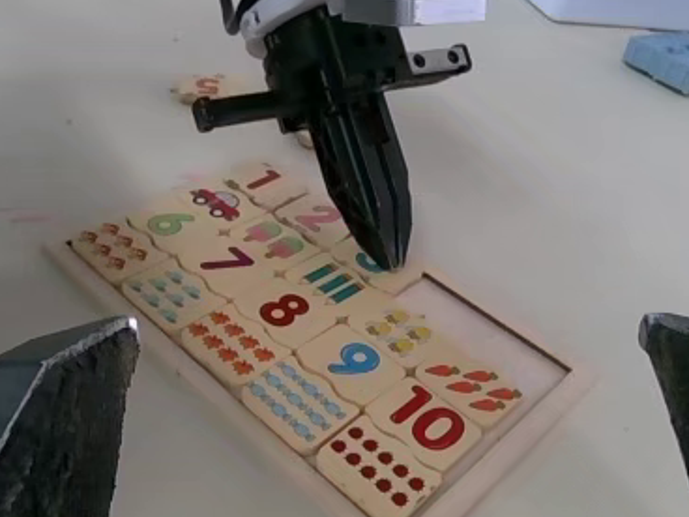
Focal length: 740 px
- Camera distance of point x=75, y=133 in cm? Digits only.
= 38.2
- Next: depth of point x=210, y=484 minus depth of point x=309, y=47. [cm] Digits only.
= -7.0
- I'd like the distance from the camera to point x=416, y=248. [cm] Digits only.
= 34.1
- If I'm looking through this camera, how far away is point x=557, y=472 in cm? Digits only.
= 25.0
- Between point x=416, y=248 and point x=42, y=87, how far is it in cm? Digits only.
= 23.9
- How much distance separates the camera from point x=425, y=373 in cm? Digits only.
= 27.4
